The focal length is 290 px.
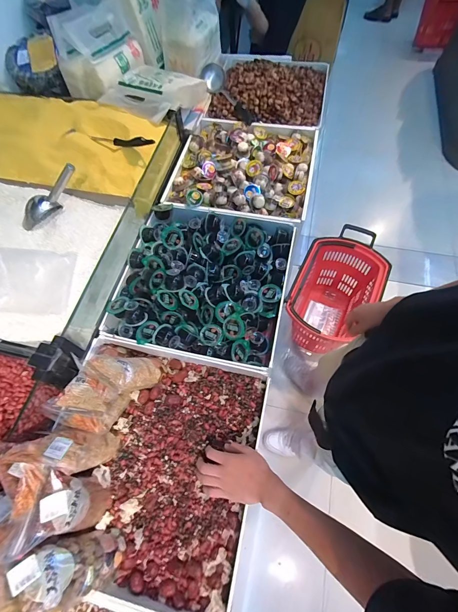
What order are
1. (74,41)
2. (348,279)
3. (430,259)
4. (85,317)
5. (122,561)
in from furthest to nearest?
(430,259) > (348,279) > (74,41) > (85,317) > (122,561)

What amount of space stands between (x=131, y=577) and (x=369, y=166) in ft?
8.626

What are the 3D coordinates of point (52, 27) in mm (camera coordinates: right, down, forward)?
(-516, -810, 858)

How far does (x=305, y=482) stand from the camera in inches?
47.91

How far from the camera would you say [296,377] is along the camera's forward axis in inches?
54.67

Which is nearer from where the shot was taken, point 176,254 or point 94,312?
point 94,312

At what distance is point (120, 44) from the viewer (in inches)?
38.52

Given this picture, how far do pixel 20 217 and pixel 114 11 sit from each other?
76.9cm

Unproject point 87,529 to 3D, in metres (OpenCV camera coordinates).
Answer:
(-0.244, 0.385, 0.508)

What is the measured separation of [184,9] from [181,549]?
1.492 meters

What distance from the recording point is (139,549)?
52.4cm

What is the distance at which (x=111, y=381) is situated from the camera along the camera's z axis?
56.2 cm

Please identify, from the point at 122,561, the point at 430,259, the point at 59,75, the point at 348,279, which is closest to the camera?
the point at 122,561

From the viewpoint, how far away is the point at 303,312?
153.7cm

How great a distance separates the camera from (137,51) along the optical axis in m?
1.019

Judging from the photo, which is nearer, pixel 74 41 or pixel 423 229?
pixel 74 41

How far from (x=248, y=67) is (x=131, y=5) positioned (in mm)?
426

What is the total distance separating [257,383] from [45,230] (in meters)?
0.591

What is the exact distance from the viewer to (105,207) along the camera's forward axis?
0.754 metres

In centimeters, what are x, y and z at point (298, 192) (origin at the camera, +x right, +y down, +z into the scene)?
(20.5, -33.2, 86.4)

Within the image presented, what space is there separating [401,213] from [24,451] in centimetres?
243.9

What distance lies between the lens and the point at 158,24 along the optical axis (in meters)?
1.040
